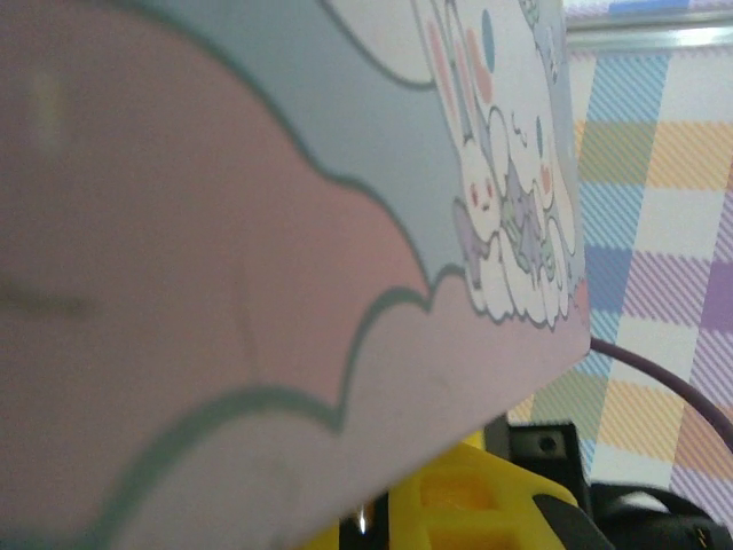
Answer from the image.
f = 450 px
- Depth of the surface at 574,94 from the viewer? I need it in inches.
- 25.6 inches
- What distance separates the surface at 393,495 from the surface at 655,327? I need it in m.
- 0.658 metres
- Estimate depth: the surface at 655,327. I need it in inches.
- 23.2 inches
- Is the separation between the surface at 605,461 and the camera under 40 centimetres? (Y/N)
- N
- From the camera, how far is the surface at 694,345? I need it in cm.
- 57.1 centimetres
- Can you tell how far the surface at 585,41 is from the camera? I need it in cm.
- 63.2 centimetres
